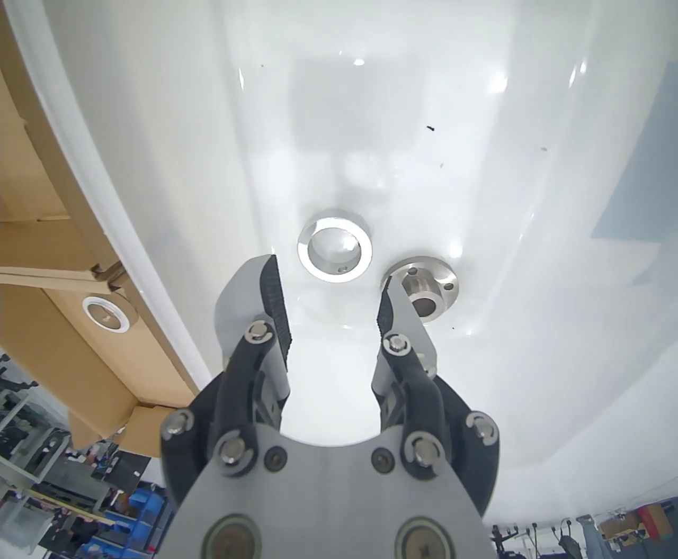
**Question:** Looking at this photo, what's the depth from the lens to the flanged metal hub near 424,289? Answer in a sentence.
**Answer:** From the viewpoint of this photo, the flanged metal hub near 424,289 is 7.0 in away.

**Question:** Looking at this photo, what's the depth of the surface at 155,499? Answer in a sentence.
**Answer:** From the viewpoint of this photo, the surface at 155,499 is 158.2 in away.

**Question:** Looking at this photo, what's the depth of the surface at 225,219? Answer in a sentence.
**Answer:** From the viewpoint of this photo, the surface at 225,219 is 7.1 in away.

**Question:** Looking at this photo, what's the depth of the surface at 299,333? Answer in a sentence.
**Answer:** From the viewpoint of this photo, the surface at 299,333 is 9.5 in away.

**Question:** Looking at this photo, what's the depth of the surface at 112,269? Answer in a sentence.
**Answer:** From the viewpoint of this photo, the surface at 112,269 is 5.5 in away.

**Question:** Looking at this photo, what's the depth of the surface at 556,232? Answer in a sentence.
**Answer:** From the viewpoint of this photo, the surface at 556,232 is 6.2 in away.

